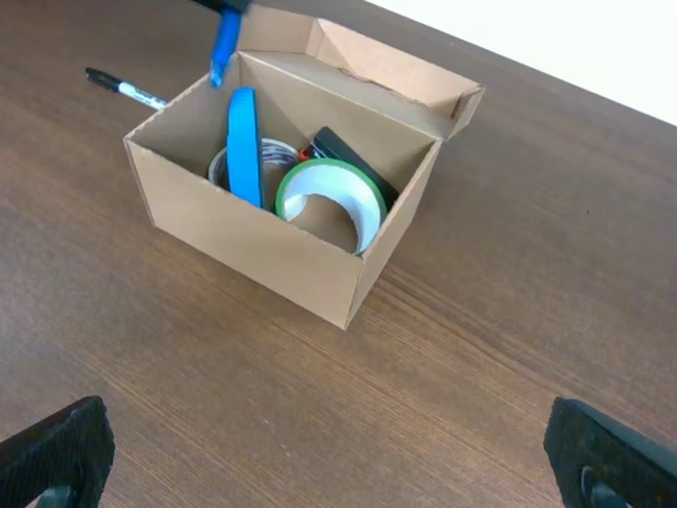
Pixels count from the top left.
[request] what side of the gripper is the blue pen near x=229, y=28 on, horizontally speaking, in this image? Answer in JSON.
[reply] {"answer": "left"}
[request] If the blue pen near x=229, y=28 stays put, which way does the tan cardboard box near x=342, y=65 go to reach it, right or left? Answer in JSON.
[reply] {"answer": "left"}
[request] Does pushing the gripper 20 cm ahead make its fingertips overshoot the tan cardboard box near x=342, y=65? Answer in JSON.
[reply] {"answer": false}
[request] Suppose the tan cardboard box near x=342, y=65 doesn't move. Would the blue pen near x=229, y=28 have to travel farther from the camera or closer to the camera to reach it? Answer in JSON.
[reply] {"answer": "farther"}
